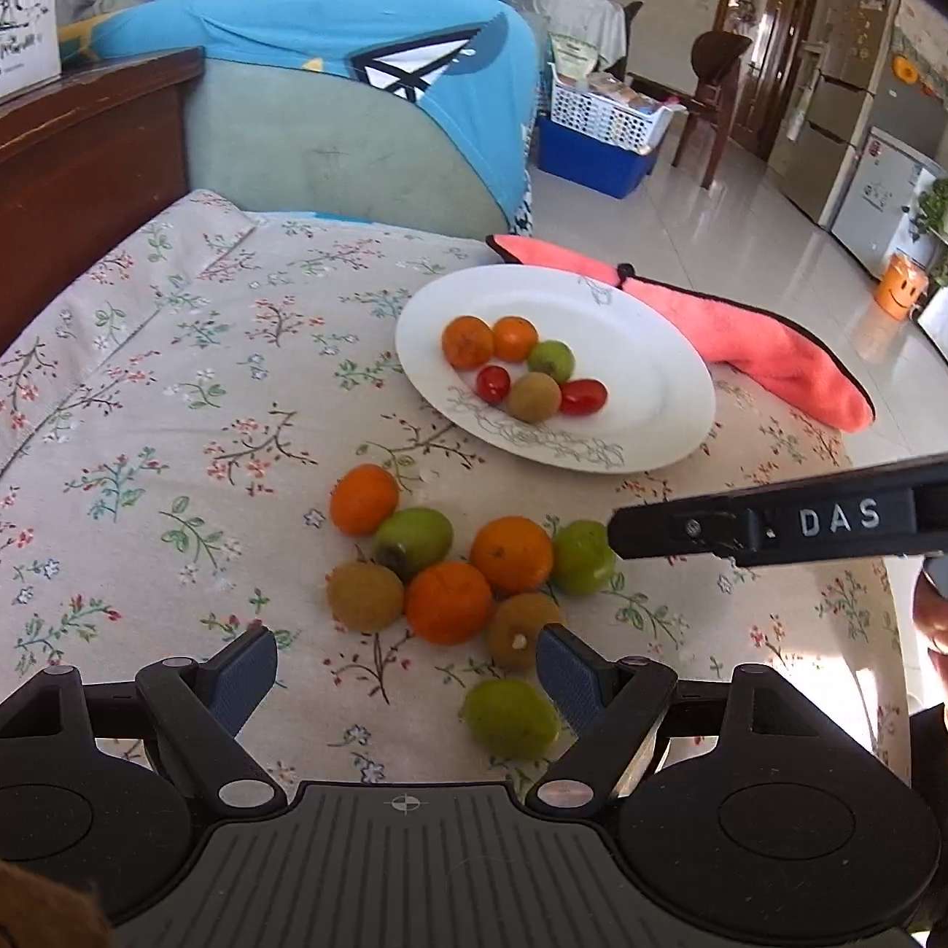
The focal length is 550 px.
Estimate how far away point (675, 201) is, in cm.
165.4
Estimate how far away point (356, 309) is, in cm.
35.8
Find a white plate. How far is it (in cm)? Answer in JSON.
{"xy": [660, 413], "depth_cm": 30.0}
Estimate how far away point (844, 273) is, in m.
1.676
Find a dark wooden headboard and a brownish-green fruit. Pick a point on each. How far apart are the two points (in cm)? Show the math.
Dark wooden headboard: at (32, 189), depth: about 24.0 cm
Brownish-green fruit: at (518, 620), depth: about 19.6 cm
Gap across the image: about 37.0 cm
Depth gap = 24.0 - 19.6 = 4.4 cm
Total distance = sqrt(gap across the image^2 + depth gap^2) = sqrt(37.0^2 + 4.4^2) = 37.3 cm
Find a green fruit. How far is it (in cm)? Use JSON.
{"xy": [506, 715], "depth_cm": 17.5}
